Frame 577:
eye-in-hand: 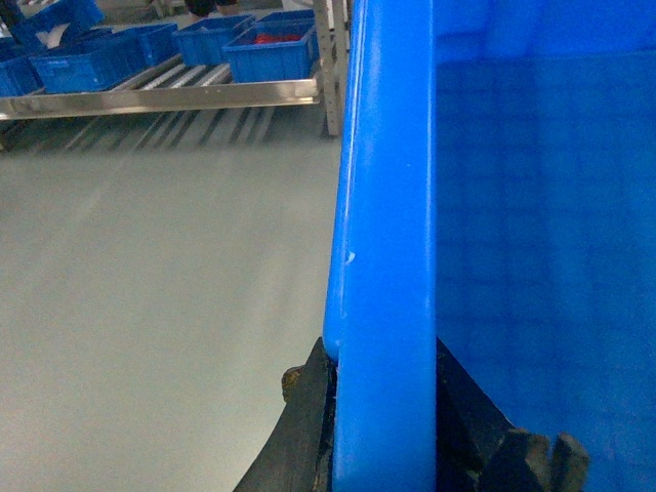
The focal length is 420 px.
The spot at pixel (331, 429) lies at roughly 6.8 cm from the camera.
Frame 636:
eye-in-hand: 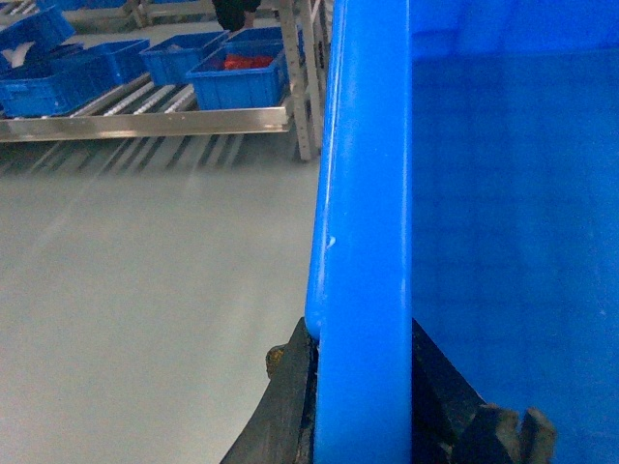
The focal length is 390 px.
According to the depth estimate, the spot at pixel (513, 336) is 20.8 cm from the camera.
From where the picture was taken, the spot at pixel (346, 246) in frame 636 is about 7.1 cm away.
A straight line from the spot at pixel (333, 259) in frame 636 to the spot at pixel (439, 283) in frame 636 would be 16.6 cm long.
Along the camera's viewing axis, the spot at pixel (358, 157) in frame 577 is 7.8 cm out.
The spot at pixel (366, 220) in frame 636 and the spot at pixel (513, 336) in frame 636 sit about 17.4 cm from each other.
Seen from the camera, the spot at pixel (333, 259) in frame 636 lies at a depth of 7.0 cm.
